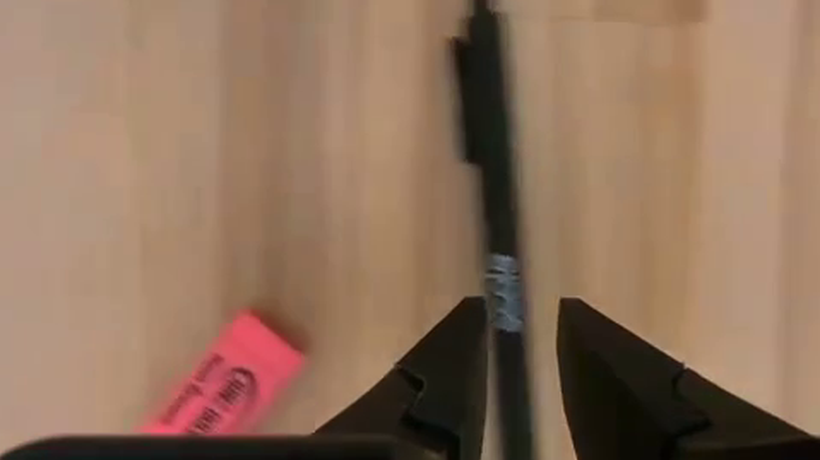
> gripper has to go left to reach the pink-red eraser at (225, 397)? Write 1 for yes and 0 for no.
1
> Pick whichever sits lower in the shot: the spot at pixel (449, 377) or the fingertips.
the spot at pixel (449, 377)
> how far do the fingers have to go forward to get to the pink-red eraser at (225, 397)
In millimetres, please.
15 millimetres
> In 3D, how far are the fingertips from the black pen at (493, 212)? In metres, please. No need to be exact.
0.03 metres
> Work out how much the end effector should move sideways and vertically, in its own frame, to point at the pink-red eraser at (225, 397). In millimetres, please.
left: 71 millimetres, down: 30 millimetres
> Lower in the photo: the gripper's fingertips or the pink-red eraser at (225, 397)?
the pink-red eraser at (225, 397)
